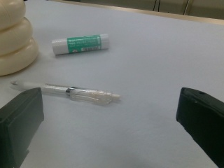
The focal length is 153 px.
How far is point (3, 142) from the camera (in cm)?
6.0
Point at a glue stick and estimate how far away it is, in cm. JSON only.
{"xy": [80, 44], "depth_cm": 25.3}
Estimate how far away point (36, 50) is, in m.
0.251
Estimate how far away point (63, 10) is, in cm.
45.7
